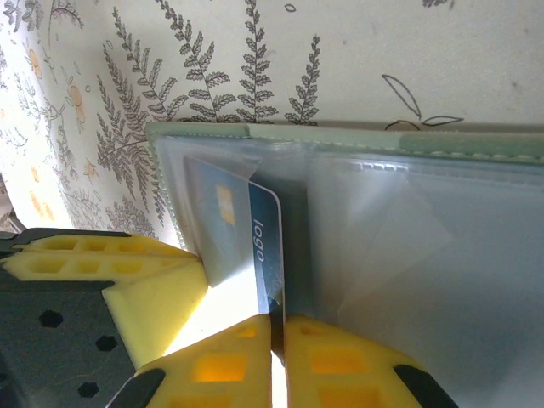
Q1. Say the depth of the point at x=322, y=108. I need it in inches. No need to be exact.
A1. 3 in

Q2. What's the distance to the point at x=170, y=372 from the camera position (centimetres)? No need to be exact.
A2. 6 cm

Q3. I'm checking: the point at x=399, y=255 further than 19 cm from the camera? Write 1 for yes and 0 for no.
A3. 0

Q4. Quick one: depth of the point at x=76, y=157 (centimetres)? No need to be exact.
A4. 21 cm

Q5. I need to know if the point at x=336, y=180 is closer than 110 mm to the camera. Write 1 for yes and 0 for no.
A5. 1

